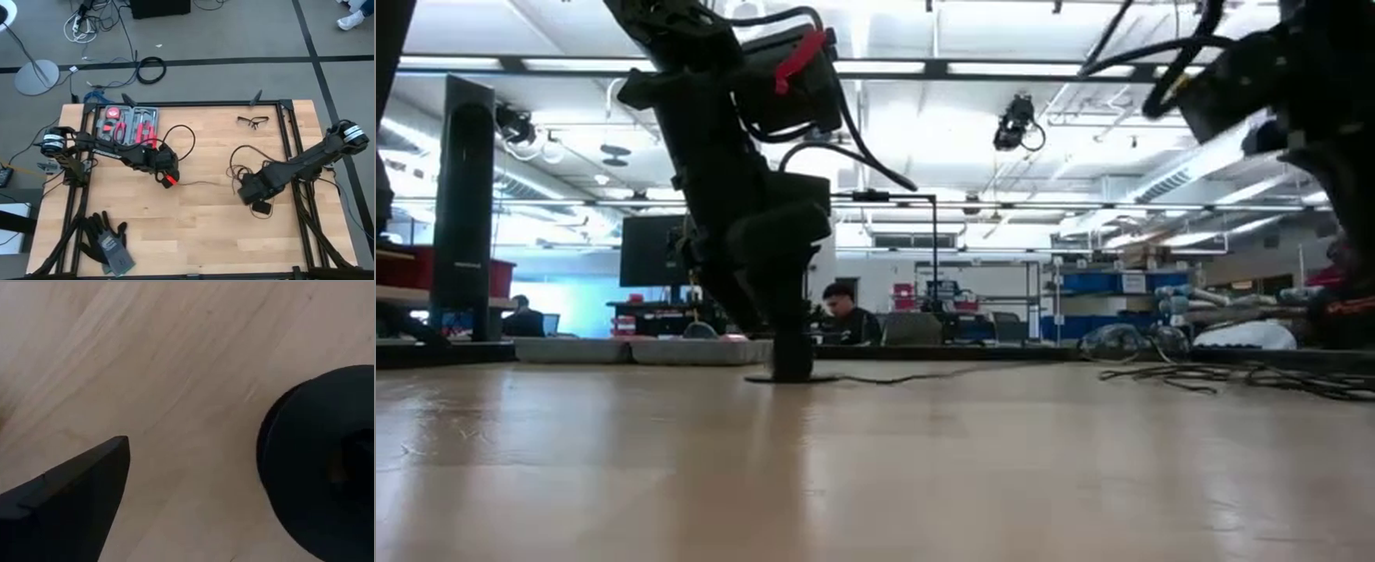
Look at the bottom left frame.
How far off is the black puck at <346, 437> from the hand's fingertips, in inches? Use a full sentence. The gap from the gripper tips to the black puck at <346, 437> is around 1.5 in.
